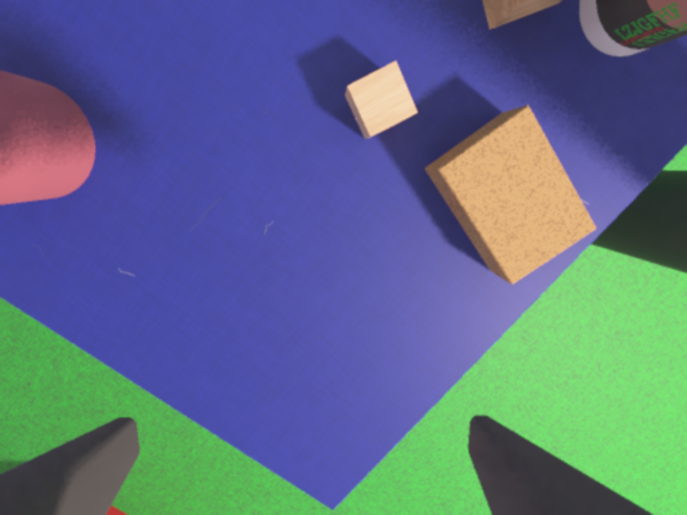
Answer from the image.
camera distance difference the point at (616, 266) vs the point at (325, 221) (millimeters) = 894
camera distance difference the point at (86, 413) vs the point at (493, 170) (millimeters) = 967
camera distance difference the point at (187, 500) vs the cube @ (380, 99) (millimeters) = 1064
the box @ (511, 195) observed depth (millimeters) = 225
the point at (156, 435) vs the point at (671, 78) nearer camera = point at (671, 78)
